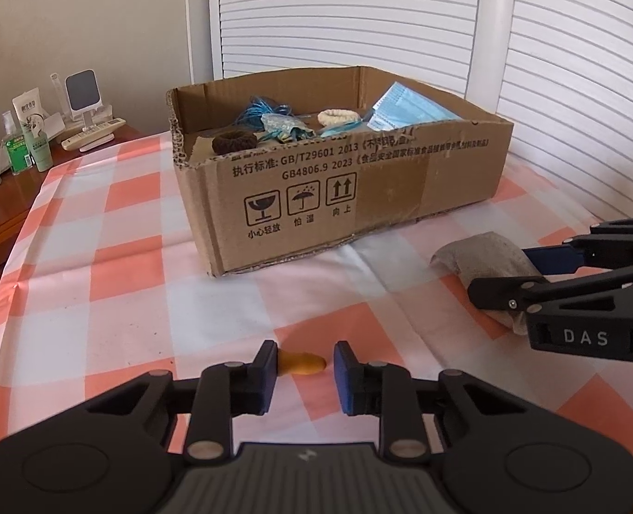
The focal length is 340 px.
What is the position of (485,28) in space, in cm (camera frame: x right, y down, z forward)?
(23.5, -31.6, 35.5)

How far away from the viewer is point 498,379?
0.512ft

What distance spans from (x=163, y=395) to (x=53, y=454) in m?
0.036

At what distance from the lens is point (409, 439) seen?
0.206ft

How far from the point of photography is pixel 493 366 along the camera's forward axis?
162 millimetres

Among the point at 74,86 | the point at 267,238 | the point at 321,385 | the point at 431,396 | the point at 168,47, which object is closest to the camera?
the point at 431,396

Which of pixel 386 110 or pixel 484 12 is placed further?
pixel 484 12

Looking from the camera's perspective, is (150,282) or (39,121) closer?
(150,282)

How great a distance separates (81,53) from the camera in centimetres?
60.0

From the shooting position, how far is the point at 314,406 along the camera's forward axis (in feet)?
0.488

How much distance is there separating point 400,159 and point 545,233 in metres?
0.159

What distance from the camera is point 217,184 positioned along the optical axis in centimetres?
16.5

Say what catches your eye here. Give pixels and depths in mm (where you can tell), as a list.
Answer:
- cardboard box (357,198): 213 mm
- cream scrunchie (339,118)
- counter (94,253): 223 mm
- dark brown scrunchie (233,139): 285 mm

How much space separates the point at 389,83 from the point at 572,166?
0.913 ft

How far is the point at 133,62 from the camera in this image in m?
0.725

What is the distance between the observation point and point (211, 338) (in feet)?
0.578

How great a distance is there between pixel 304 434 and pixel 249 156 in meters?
0.135

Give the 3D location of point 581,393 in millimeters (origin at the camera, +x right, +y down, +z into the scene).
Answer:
(154, 77, 142)
